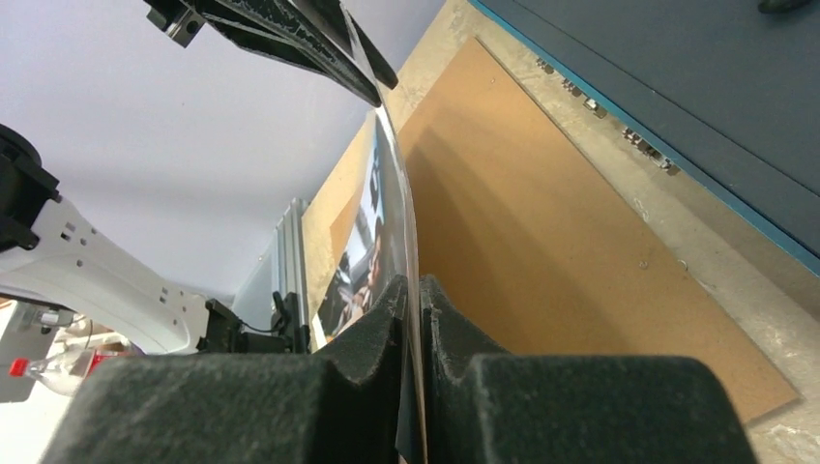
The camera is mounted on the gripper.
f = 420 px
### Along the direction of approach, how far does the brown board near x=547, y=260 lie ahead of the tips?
82 mm.

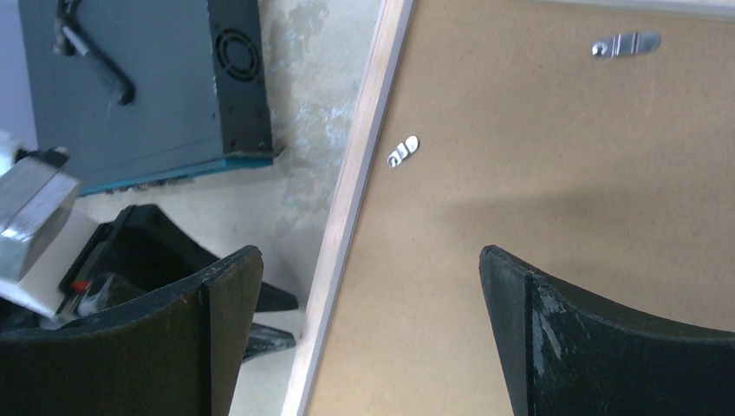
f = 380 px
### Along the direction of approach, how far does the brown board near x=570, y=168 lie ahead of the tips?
41 mm.

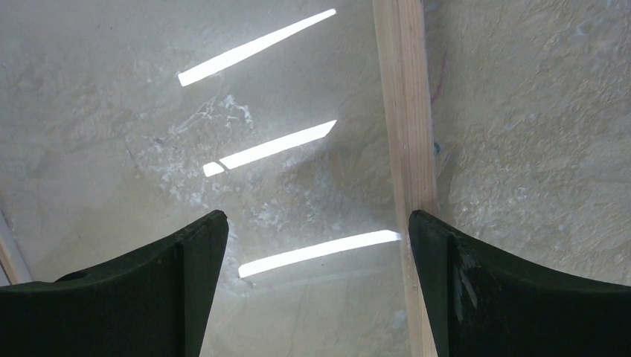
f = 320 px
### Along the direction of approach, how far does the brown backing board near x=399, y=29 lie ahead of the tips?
66 mm.

